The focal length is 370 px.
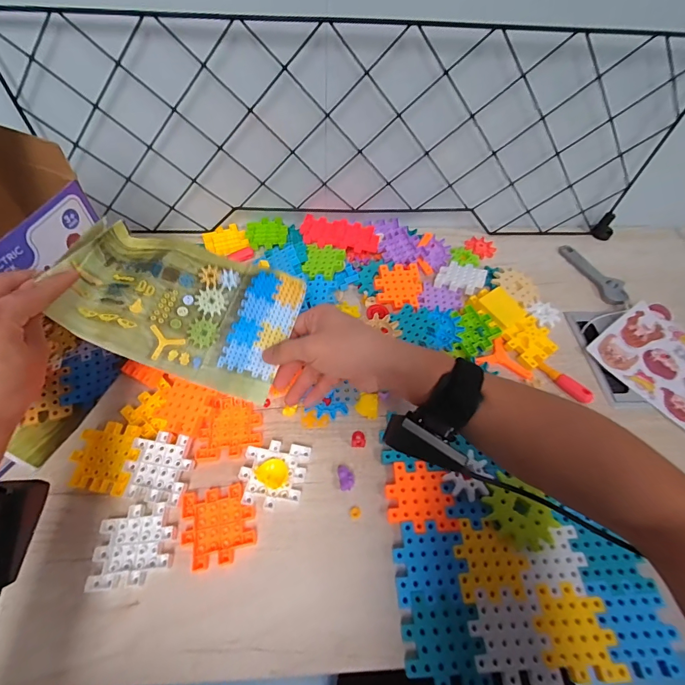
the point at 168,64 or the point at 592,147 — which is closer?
the point at 168,64

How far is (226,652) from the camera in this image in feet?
1.09

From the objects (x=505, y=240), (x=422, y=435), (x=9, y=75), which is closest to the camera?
(x=422, y=435)

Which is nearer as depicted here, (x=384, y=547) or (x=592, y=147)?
(x=384, y=547)

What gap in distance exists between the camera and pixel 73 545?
37.9 cm

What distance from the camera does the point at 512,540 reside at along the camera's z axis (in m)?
0.38

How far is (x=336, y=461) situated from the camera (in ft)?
1.42

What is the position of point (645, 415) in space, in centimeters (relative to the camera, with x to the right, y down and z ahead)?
(38.0, 9.1, 47.3)

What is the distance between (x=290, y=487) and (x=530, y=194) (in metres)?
0.58

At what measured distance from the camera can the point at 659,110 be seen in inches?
20.19

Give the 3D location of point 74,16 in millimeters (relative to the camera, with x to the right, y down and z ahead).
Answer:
(-304, -370, 407)

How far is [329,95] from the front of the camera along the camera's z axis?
0.49 meters

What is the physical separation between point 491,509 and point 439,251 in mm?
393

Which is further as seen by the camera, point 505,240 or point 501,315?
point 505,240

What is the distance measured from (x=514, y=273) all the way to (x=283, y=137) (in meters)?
0.41

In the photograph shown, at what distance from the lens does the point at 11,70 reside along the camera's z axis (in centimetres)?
44.6

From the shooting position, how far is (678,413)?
0.48m

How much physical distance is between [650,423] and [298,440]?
437 mm

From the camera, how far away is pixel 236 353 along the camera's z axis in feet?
1.19

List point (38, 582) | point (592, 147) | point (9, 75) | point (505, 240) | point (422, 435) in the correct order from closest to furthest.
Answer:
point (422, 435), point (38, 582), point (9, 75), point (592, 147), point (505, 240)

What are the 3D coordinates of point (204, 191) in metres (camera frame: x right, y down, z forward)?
(-0.218, -0.238, 0.577)

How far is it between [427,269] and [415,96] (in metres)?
0.24

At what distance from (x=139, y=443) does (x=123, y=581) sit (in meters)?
0.13
